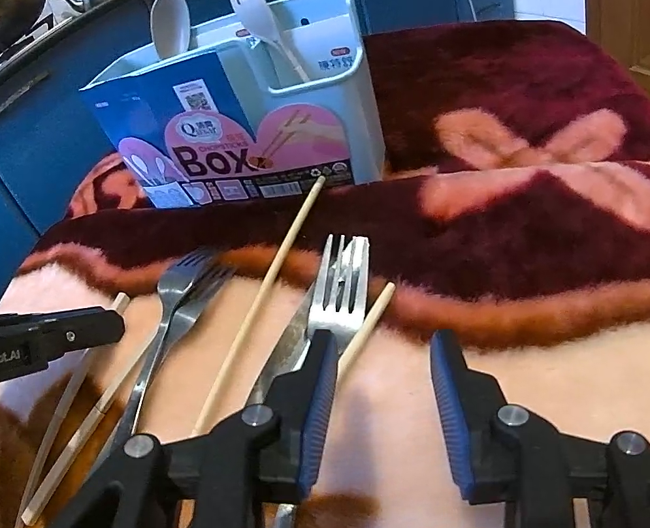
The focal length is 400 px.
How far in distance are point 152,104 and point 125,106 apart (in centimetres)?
2.3

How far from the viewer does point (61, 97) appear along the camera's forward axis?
525 millimetres

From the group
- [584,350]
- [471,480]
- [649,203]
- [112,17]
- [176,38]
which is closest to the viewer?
[471,480]

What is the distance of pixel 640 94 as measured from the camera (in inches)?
8.61

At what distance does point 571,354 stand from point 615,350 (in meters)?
0.018

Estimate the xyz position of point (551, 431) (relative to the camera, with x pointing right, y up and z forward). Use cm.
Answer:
(4.6, -3.6, 6.9)

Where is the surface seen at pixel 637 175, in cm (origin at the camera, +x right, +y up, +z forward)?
(17.1, 4.7, 16.7)

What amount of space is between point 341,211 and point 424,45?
28.2 centimetres

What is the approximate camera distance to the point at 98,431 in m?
0.169

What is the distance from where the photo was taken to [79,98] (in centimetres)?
54.7

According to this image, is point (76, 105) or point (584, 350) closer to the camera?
point (584, 350)

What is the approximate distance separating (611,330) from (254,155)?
0.205 metres

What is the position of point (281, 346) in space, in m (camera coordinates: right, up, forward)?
(-0.019, -0.036, 0.171)

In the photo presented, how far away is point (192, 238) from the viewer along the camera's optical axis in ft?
0.817

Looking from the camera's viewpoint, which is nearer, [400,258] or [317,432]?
[317,432]

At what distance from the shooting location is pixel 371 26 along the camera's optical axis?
850 millimetres

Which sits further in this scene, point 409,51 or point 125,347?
point 409,51

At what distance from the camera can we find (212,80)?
0.610 ft

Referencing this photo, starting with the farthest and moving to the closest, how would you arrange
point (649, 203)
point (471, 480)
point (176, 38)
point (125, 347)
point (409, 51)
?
point (409, 51) → point (176, 38) → point (125, 347) → point (649, 203) → point (471, 480)

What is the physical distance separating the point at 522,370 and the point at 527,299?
0.033m

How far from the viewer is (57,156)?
565mm

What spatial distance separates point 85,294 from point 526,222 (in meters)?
0.282

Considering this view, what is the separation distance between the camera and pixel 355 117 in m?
0.212
